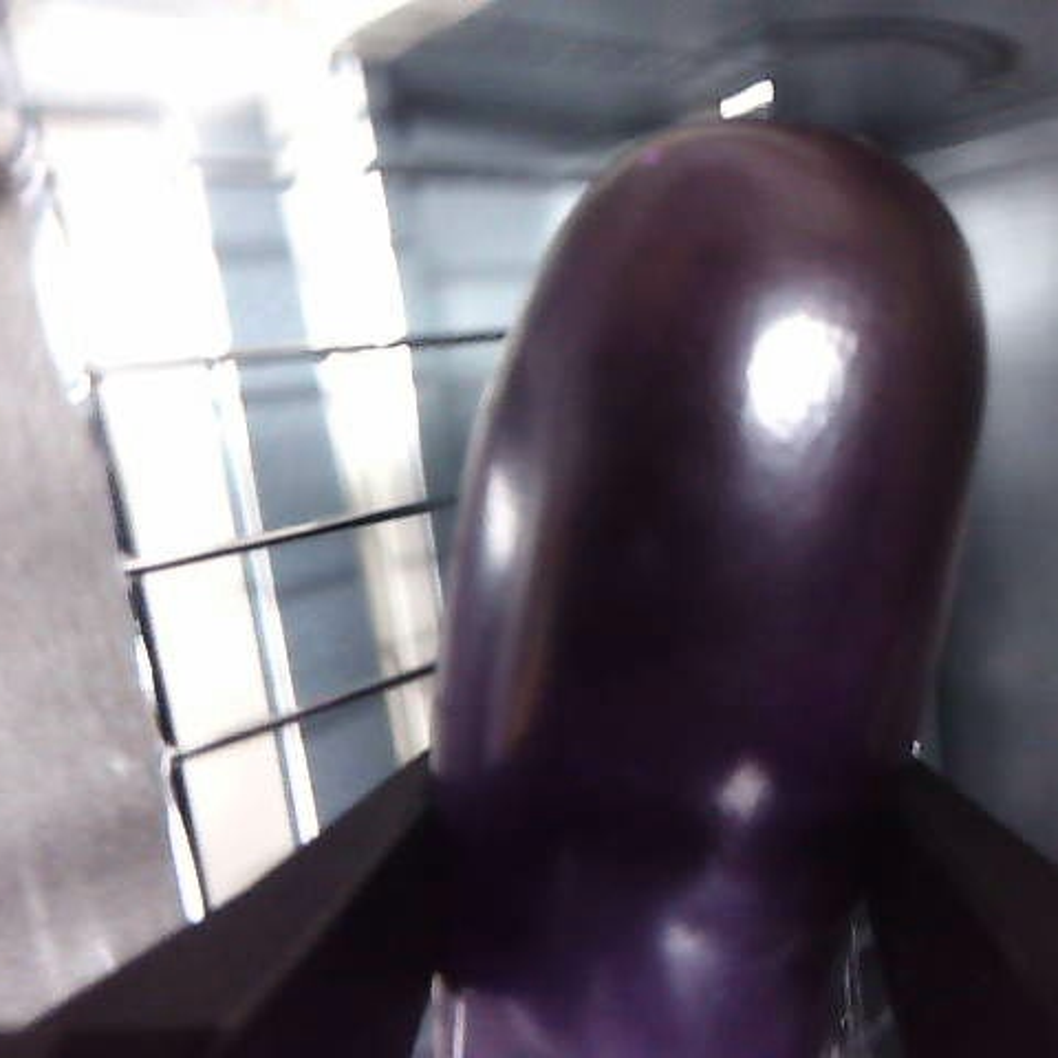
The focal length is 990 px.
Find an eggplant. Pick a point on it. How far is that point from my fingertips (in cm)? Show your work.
Where the fingertips would meet: at (660, 764), depth ≈ 12.3 cm
Eggplant: at (702, 552), depth ≈ 8.6 cm
Forward = object depth - fingertip depth = 8.6 - 12.3 = -3.7 cm
Right of the fingertips ≈ 0.3 cm
Down from the fingertips ≈ -2.7 cm
Distance = √(forward² + right² + down²) = √((-3.7)² + 0.3² + (-2.7)²) = 4.6 cm
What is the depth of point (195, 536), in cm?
19.0
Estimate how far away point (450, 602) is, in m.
0.10
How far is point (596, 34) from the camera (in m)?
0.17
